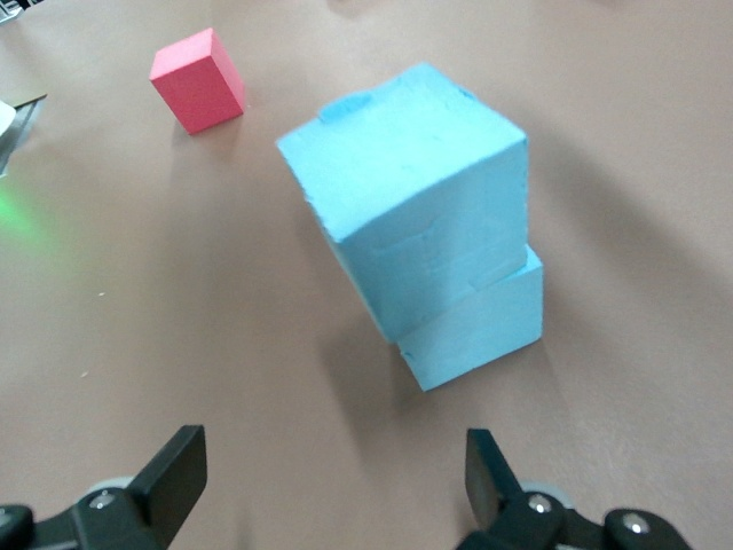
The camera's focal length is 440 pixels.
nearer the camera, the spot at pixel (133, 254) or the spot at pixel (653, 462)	spot at pixel (653, 462)
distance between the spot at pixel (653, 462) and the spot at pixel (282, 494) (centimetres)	15.6
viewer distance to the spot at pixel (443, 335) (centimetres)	18.0
